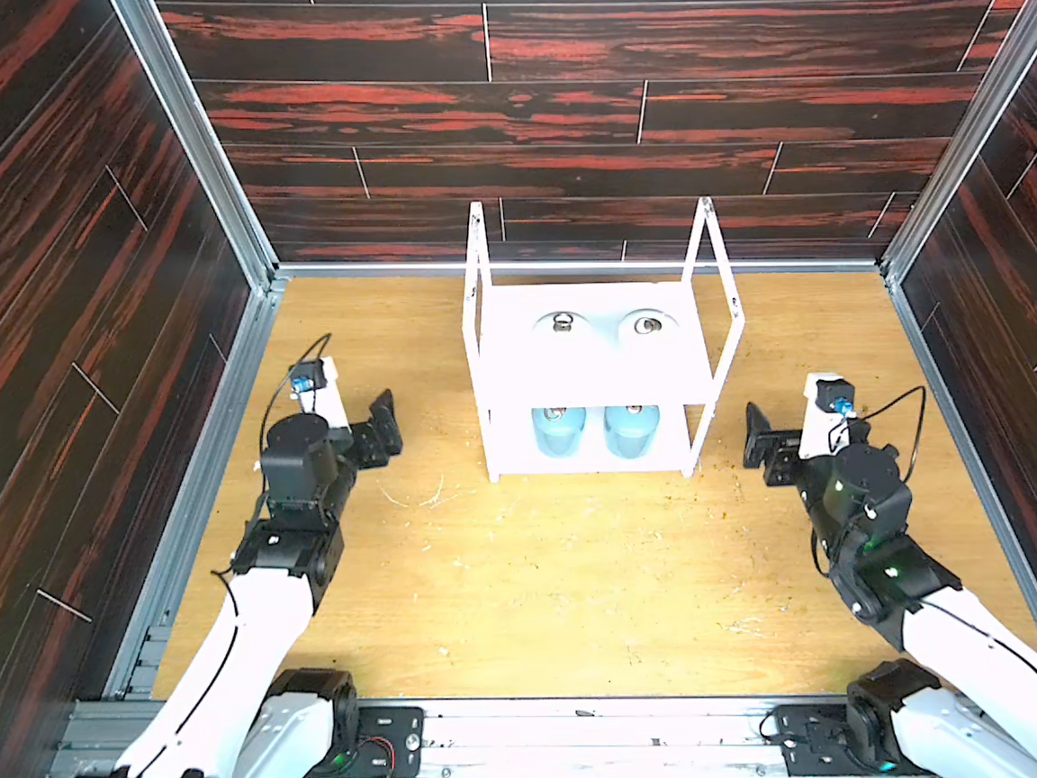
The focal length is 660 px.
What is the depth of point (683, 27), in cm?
89.1
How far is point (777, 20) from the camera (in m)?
0.885
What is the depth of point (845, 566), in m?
0.624
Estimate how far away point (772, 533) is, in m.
0.921
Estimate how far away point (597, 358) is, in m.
0.957
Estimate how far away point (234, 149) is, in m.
1.063
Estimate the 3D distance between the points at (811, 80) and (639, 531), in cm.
69.3
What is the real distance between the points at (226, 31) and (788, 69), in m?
0.787
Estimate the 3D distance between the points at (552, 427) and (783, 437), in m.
0.312
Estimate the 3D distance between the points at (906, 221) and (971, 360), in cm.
27.4
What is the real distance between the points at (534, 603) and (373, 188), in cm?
70.7
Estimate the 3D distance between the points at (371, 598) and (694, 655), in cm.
41.8
